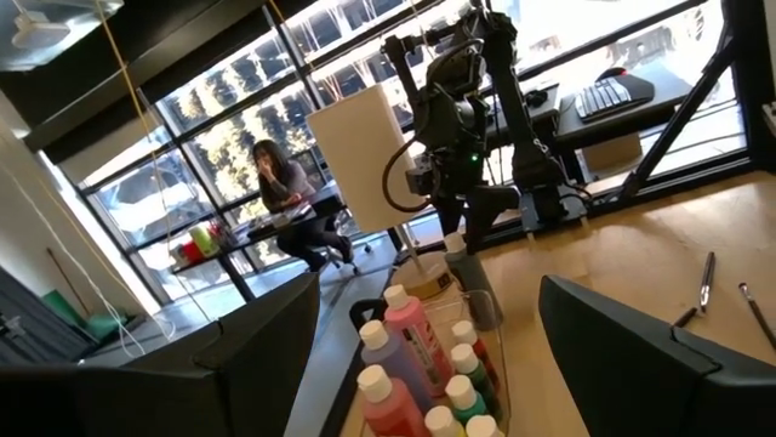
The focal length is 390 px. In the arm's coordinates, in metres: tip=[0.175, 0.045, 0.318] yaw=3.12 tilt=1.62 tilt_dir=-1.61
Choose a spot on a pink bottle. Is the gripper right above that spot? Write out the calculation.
Pink bottle: at (408, 323)
Where the gripper would land: below the image
Error right in the image ≈ -0.078 m
Error up in the image ≈ 0.339 m
Image right, in the arm's axes = (cos(yaw), sin(yaw)) = (cos(3.12), sin(3.12)) = (-1.000, 0.022)
Image up, in the arm's axes = (-sin(yaw), cos(yaw)) = (-0.022, -1.000)
Move = error right × image right + error up × image up = -0.078 × (-1.000, 0.022) + 0.339 × (-0.022, -1.000) = (0.071, -0.341) m
New position = tip + move = (0.175, 0.045) + (0.071, -0.341) = (0.246, -0.296) m
Length of the move = √(0.071² + (-0.341)²) = 0.348 m
Lined up (within 0.02 m)? 0.348 ≥ 0.02, so no
